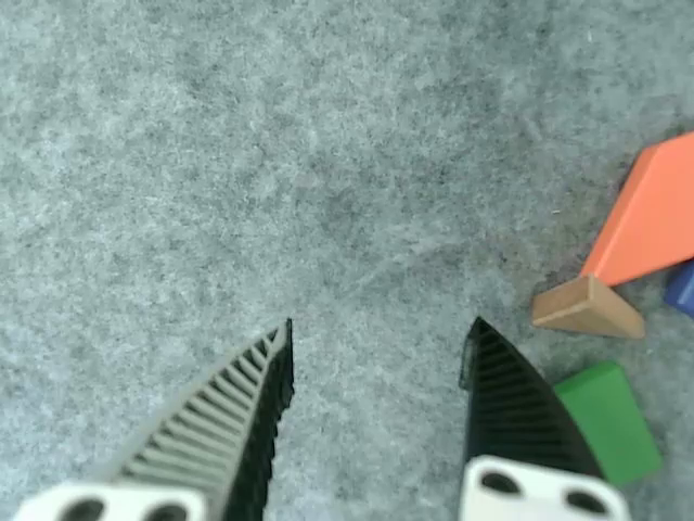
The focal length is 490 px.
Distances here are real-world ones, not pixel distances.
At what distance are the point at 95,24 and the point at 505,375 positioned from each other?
0.145 meters

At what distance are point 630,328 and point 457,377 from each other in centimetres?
4.9

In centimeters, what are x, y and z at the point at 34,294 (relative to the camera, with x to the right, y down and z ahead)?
(-9.0, 1.2, 14.8)

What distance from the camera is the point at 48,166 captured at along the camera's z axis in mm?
145

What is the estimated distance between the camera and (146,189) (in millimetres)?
146

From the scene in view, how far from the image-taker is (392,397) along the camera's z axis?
15.2cm

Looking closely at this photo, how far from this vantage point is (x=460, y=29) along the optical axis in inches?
5.66

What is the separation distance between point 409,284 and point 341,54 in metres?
0.071

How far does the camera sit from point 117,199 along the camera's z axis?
0.478 feet

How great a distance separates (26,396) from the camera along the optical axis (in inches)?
5.99

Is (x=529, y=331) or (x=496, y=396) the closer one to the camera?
(x=496, y=396)

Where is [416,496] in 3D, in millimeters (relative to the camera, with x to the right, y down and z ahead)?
(25, 76, 157)

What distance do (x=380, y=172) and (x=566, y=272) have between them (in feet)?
0.209

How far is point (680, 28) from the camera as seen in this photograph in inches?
5.66

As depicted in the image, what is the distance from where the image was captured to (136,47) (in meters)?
0.143

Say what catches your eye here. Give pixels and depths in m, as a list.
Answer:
- tan triangle (586, 308): 0.128 m
- green square (607, 417): 0.141 m

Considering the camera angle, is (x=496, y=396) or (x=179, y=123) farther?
(x=179, y=123)
